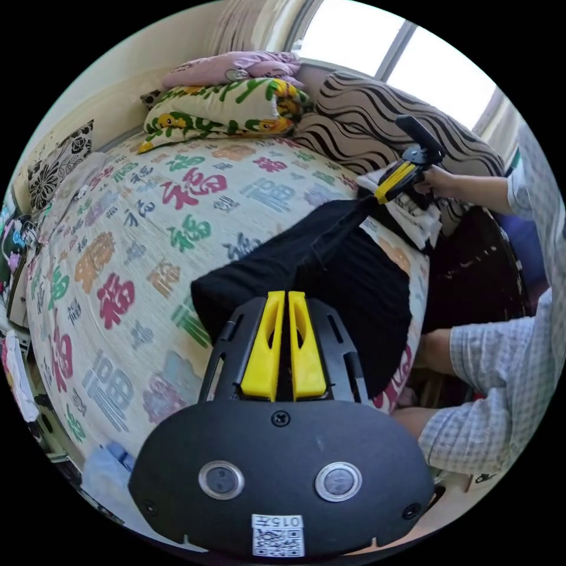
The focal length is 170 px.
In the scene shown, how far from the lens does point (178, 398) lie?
212mm

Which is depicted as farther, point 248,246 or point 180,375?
point 248,246

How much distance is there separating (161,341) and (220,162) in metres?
0.590

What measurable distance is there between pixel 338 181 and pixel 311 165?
13.5 cm

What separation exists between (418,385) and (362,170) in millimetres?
1216

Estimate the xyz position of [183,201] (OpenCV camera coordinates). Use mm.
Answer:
(-274, -235, 358)

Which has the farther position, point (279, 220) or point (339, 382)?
point (279, 220)

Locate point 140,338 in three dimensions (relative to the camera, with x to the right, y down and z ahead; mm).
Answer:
(-272, 92, 230)

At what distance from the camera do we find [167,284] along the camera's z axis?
278 millimetres

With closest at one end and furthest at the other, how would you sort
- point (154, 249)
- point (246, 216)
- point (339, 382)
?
point (339, 382)
point (154, 249)
point (246, 216)

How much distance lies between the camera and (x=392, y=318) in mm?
351

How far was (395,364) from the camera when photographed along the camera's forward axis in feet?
1.013

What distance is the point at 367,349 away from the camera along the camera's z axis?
0.309 m

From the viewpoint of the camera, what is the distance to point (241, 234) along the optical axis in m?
0.349

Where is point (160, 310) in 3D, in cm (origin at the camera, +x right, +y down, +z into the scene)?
(-23.5, 3.9, 26.0)

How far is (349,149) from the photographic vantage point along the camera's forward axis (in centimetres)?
57.1

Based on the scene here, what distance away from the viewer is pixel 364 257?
1.306ft

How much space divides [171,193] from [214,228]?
22.1 centimetres

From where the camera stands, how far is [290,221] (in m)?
0.398

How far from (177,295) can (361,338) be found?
377mm

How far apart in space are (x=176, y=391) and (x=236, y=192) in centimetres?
48.6

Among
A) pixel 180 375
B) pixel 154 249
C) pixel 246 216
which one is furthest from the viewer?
pixel 246 216

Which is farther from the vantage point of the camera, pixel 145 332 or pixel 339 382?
pixel 145 332
